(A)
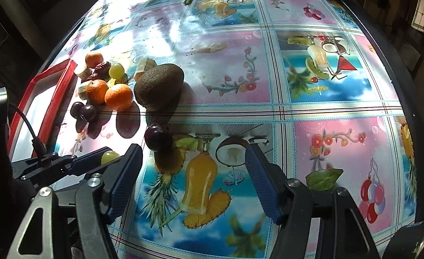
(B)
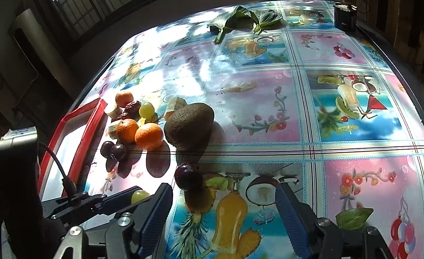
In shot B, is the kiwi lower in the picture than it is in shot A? yes
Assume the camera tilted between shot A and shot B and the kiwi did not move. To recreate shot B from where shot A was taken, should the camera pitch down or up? up
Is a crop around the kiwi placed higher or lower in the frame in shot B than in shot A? lower
